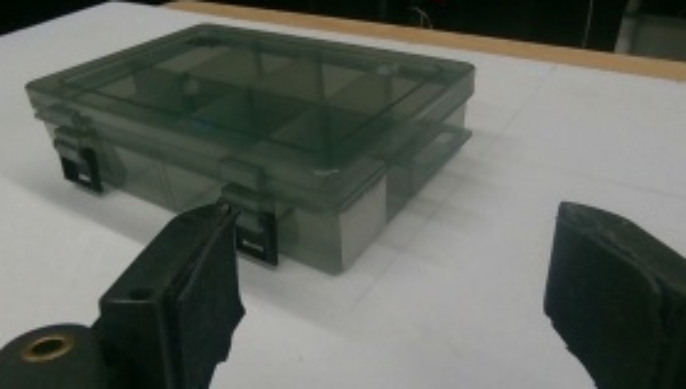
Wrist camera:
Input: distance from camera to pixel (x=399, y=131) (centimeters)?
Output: I'd say 22.1cm.
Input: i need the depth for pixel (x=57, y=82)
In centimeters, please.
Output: Roughly 28.5cm.
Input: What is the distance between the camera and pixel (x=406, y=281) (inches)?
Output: It's 8.3in away.
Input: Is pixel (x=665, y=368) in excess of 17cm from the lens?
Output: no
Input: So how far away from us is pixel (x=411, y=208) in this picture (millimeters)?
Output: Around 255mm.
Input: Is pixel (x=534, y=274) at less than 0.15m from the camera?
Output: no
